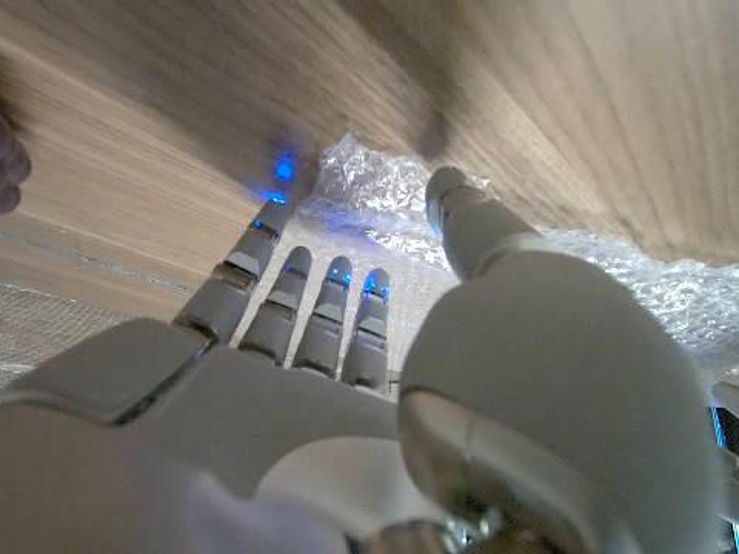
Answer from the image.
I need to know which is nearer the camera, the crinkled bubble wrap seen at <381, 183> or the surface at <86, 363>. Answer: the surface at <86, 363>
